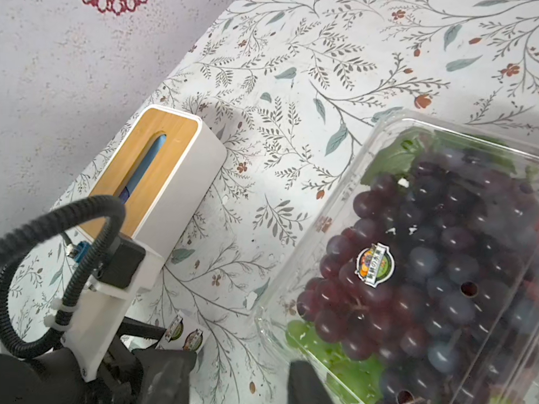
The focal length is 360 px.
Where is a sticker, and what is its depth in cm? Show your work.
Pixel: (373, 269)
Edges: (357, 274), (392, 255)
Size in the image = √((392 - 357)² + (274 - 255)²) = 40 px
Actual size ≈ 2.3 cm
Depth = focal length · actual size / size in the image = 360 · 2.3 / 40 = 20.7 cm
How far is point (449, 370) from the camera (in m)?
0.198
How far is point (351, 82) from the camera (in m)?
0.416
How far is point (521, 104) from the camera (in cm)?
31.1
